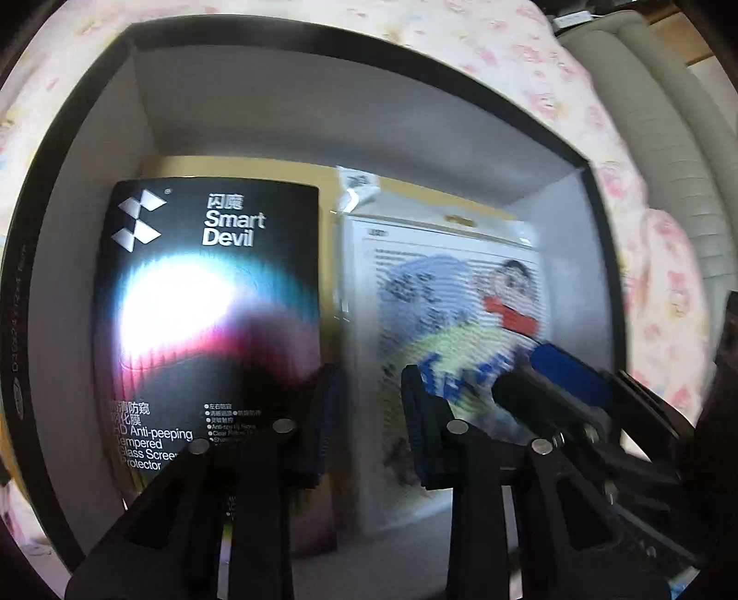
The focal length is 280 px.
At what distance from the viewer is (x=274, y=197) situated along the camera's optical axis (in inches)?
5.21

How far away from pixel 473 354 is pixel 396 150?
143mm

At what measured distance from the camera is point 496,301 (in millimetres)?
179

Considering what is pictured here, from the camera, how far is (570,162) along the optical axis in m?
0.170

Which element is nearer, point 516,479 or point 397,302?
point 516,479

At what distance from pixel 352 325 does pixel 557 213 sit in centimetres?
20.3

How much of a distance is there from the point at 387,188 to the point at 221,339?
13.2 cm

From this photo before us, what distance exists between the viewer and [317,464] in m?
0.072

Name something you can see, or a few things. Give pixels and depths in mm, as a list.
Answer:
- black-rimmed box (323,93): 124 mm
- yellow sheet (258,169): 144 mm

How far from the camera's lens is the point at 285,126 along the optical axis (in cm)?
14.2

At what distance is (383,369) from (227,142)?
164 millimetres

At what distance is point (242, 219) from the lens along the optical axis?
0.124 meters

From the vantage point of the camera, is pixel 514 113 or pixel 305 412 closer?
pixel 305 412

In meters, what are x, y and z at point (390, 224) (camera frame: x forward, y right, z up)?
(0.160, 0.015, 0.045)

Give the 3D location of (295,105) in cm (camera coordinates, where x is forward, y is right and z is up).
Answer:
(13.0, -4.0, 11.1)

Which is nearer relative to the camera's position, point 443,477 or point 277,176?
point 443,477

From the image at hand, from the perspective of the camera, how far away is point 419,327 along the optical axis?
0.505 feet

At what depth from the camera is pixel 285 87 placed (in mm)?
116
